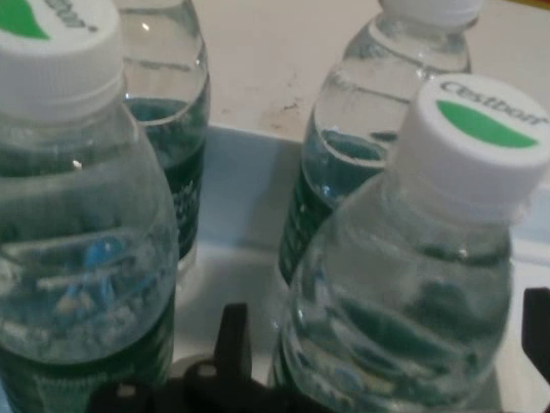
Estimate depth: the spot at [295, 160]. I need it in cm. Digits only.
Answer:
29.5
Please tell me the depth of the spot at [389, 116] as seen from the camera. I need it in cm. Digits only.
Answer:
21.7
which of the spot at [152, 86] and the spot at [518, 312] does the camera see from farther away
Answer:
spot at [518, 312]
